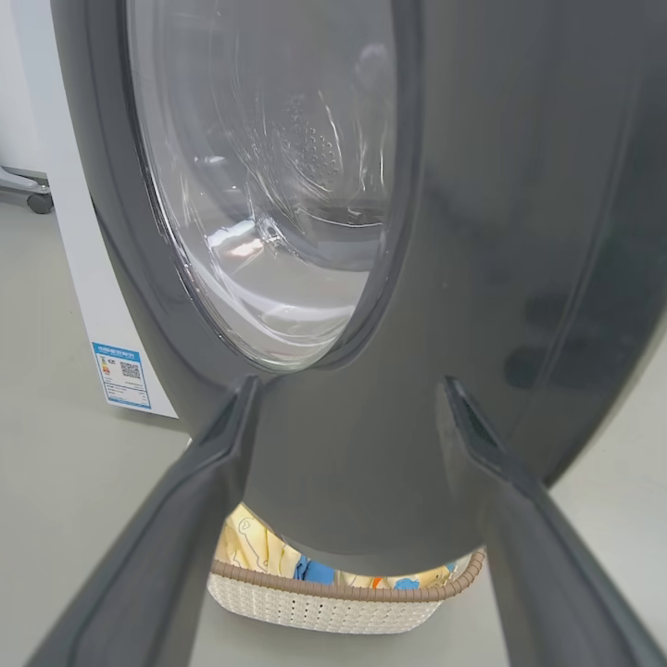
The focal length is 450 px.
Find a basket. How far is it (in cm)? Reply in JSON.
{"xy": [295, 603], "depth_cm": 38.3}
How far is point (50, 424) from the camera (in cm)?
62.8
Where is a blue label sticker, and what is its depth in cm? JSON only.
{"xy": [119, 362], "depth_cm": 58.7}
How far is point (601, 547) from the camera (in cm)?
58.1
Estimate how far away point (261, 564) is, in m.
0.452
